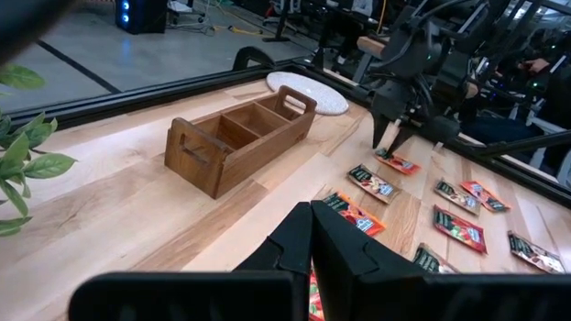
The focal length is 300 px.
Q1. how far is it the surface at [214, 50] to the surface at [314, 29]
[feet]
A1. 4.5 feet

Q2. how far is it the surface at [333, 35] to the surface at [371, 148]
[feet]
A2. 9.6 feet

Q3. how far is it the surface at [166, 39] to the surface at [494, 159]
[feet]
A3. 11.2 feet

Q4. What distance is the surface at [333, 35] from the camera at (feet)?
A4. 10.4 feet

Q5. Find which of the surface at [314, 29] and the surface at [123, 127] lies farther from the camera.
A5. The surface at [314, 29]

